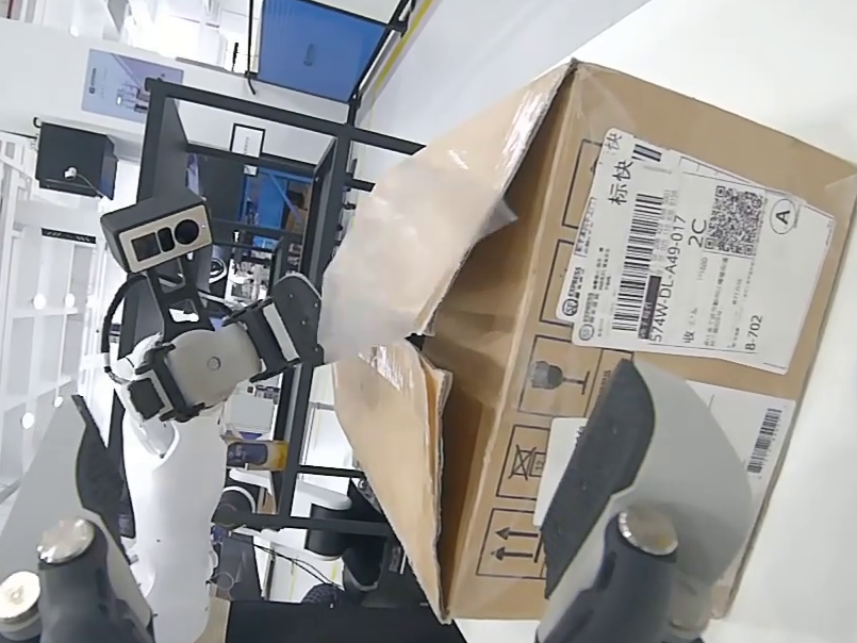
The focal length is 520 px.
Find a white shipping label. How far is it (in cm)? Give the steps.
Position in the image: (689, 262)
Opposite edges: (662, 352), (724, 171)
Size in the image = √((724 − 662)² + (352 − 171)²) = 191 px
Actual size ≈ 8.3 cm
Depth = focal length × actual size / size in the image = 520 × 8.3 / 191 = 22.6 cm
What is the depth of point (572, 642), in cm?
6.5
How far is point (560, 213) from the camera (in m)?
0.202
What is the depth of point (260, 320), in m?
0.340
